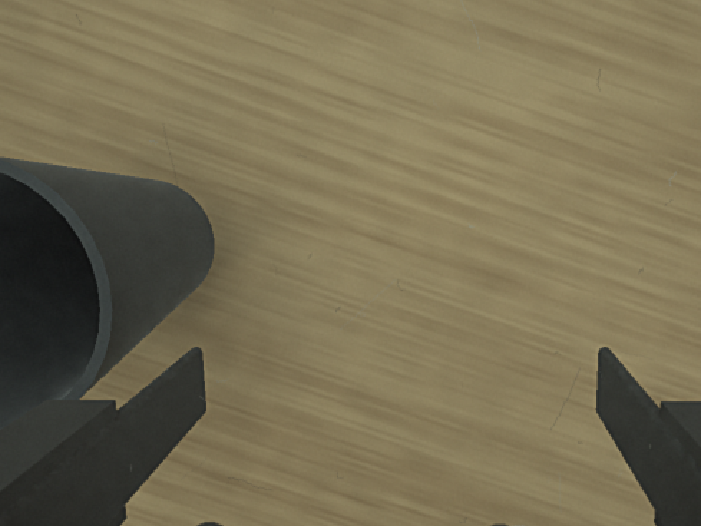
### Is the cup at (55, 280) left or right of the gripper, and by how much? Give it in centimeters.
13.0 centimeters left

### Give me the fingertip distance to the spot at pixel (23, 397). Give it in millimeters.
107 millimeters

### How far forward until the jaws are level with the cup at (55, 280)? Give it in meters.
0.059 meters

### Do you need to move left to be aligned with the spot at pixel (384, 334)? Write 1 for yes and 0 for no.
1

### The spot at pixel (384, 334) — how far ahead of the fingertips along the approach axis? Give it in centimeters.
8.2 centimeters

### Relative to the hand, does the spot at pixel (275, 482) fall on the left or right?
Left

